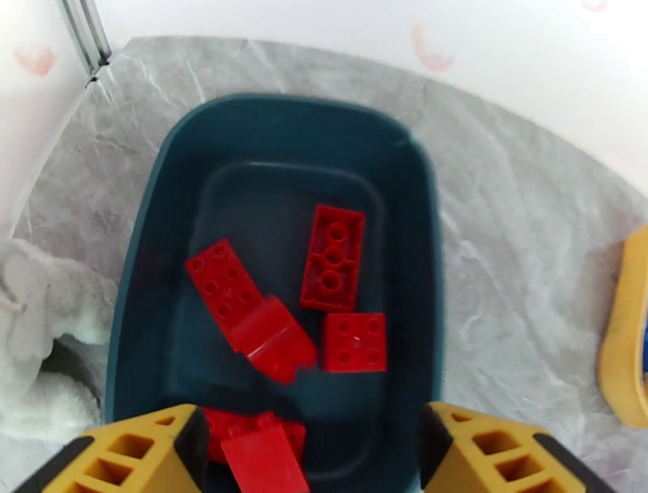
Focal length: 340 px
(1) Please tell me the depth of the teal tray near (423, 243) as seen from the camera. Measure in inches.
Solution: About 7.3 in.
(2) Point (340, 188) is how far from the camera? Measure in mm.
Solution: It's roughly 248 mm from the lens.
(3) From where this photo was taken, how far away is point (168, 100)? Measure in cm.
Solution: About 27.3 cm.
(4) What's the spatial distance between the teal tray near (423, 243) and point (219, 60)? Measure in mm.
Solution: Just about 272 mm.
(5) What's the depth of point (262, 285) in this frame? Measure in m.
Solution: I'd estimate 0.222 m.
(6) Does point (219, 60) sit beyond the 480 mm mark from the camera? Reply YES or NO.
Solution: NO
